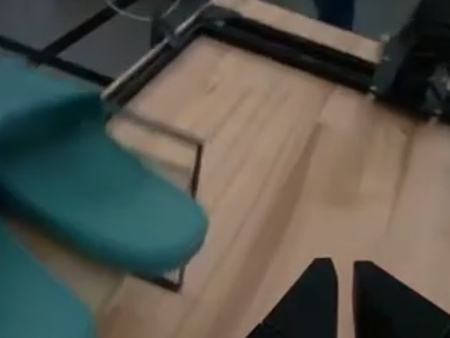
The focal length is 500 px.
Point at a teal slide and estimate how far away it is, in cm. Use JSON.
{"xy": [11, 120], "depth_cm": 34.4}
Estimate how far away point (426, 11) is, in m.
0.720
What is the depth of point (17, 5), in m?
2.231
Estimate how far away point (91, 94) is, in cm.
38.3
